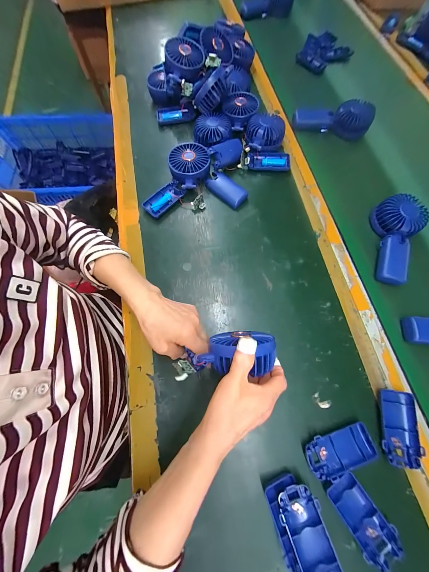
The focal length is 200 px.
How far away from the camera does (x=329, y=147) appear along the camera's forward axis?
526 millimetres

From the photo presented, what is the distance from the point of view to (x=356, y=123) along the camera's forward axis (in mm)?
490

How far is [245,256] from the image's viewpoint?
389mm

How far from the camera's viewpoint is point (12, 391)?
17.5 centimetres

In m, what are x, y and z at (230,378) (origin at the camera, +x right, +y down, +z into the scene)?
(0.017, 0.096, 0.215)

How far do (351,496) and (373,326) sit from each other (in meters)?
0.24

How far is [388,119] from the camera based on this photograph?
623 mm

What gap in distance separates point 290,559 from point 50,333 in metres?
0.39

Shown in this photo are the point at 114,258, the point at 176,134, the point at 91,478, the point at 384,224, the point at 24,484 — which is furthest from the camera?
the point at 176,134

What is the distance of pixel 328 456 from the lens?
29.2cm

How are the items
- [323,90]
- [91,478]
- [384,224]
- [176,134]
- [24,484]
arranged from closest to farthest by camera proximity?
[24,484], [91,478], [384,224], [176,134], [323,90]

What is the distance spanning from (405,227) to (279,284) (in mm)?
264

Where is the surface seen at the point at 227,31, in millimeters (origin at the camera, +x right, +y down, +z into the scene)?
(37, -704, 552)

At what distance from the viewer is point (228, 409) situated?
0.21 meters

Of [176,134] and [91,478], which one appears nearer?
[91,478]

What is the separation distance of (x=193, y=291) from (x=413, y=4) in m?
1.39

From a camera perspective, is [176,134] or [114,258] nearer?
[114,258]

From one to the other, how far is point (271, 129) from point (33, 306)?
545 mm

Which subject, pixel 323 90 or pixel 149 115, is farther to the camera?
pixel 323 90

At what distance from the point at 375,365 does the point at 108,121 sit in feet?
4.84

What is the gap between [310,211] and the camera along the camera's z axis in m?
0.42

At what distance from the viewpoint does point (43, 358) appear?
0.21 meters

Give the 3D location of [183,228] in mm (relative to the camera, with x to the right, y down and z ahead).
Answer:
(-62, -116, 406)
